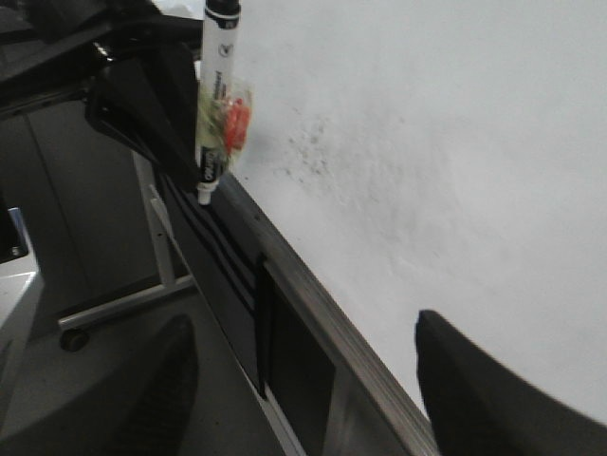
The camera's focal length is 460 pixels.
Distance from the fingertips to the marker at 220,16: 14 cm.
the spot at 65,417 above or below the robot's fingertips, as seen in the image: Below.
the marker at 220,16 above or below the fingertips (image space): Above.
